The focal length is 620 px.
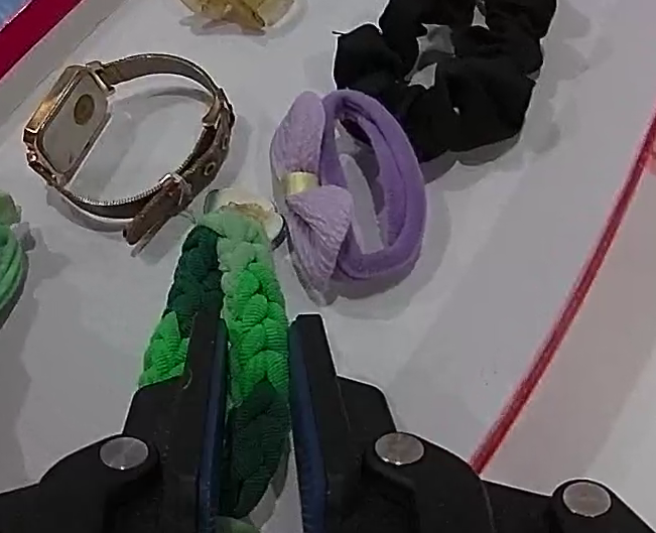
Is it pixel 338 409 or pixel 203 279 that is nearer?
pixel 338 409

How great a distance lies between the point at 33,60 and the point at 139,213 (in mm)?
97

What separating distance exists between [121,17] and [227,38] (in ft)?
0.170

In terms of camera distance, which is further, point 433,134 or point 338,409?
point 433,134

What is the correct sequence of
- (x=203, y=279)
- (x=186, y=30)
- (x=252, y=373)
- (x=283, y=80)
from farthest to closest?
(x=186, y=30)
(x=283, y=80)
(x=203, y=279)
(x=252, y=373)

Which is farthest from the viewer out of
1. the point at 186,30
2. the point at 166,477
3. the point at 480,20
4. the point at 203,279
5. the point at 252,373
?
the point at 186,30

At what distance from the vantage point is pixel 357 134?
157mm

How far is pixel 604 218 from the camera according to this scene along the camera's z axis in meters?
0.140

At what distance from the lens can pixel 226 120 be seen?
17.5 cm

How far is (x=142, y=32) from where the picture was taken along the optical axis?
21.0 cm

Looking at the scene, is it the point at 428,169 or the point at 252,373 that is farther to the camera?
the point at 428,169

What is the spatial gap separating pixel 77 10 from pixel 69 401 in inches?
6.05

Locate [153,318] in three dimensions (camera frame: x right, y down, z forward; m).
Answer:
(-0.045, 0.014, 0.159)

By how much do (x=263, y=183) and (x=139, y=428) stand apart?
0.095 metres

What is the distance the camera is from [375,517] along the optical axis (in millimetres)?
78

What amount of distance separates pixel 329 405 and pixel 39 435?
96mm

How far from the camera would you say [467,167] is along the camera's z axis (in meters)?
0.156

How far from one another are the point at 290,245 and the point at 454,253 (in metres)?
0.040

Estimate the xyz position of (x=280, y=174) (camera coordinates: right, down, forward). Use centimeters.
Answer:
(-1.2, -2.3, 15.3)

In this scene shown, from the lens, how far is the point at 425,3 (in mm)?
162

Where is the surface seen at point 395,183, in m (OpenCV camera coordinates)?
(0.016, -0.019, 0.143)

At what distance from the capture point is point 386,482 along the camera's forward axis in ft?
0.261

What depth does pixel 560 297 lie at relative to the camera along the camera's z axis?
0.136 metres
